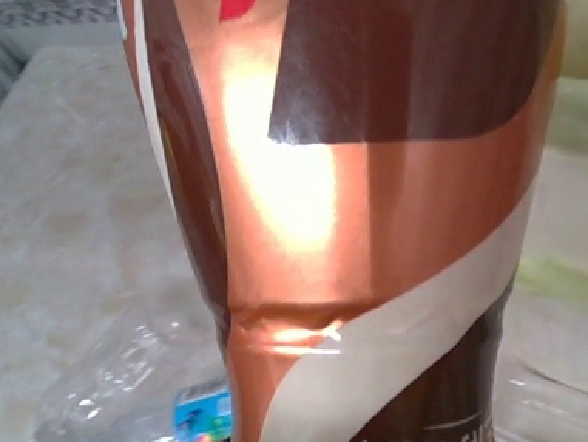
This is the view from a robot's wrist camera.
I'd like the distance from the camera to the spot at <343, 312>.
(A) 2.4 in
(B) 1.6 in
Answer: A
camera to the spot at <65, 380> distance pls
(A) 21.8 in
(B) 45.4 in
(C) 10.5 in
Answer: A
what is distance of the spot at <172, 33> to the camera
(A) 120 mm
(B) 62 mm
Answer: B
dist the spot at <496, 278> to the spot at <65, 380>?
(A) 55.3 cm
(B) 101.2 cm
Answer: A
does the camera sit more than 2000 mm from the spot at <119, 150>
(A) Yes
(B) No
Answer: B
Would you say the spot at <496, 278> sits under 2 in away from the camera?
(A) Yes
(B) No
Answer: B
